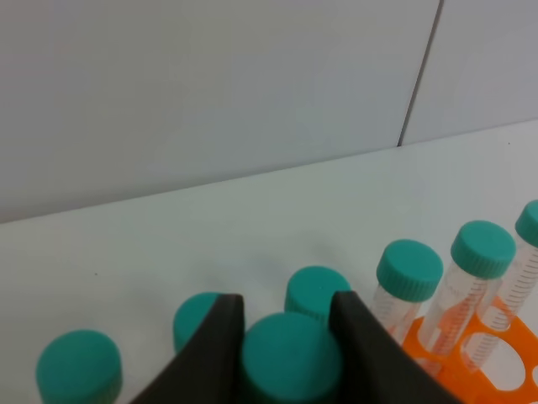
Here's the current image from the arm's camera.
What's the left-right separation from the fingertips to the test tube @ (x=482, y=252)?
2.5 in to the right
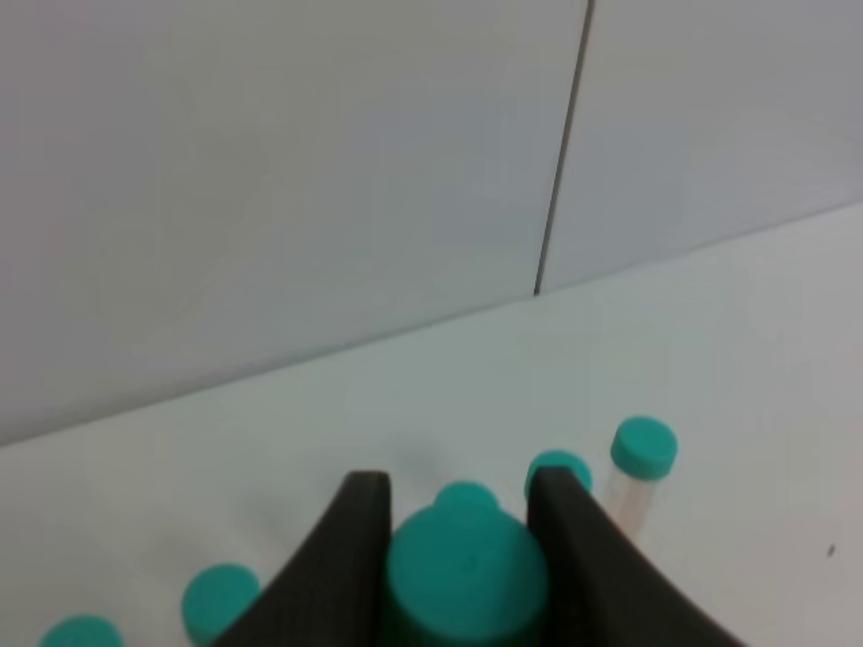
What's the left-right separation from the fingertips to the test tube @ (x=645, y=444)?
2.3 in to the right
